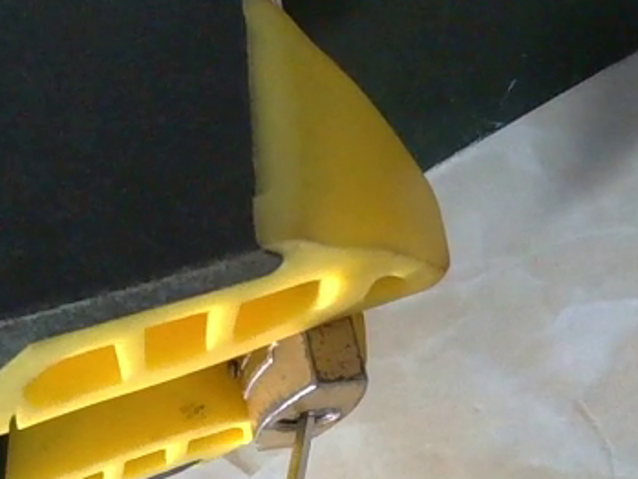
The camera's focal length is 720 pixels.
Q: Of the surface at (214, 21) and the table at (624, 331), which lies nearer to the camera?
A: The surface at (214, 21)
Q: Quick one: depth of the surface at (510, 132), in centimeters?
A: 15.5 cm
Q: How far does the camera sit from the surface at (320, 57), in centimeters?
A: 8.7 cm
Q: distance from camera to the surface at (406, 39), in centimeters?
A: 14.5 cm
Q: I want to know how far the surface at (222, 417) is from the camera. [centimeters]
A: 10.4 cm
Q: So how far is the surface at (406, 39) from the table at (624, 331), in centimeters?
A: 6.8 cm
Q: distance camera the surface at (86, 247)
[centimeters]
A: 6.0 cm
